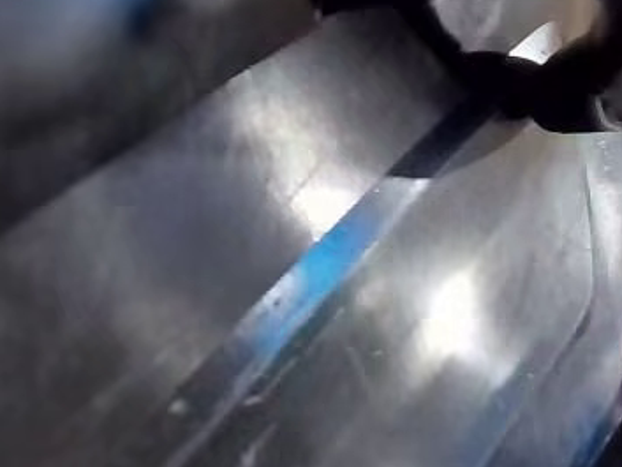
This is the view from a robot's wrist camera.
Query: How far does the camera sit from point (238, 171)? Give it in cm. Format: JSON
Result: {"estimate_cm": 7.7}
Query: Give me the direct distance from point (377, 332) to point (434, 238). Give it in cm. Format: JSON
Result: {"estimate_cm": 2.3}
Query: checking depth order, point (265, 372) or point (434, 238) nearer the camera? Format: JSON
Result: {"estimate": "point (265, 372)"}
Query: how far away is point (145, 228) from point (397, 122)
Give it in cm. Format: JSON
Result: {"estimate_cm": 5.2}
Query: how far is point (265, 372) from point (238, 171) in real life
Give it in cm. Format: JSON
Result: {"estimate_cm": 3.3}
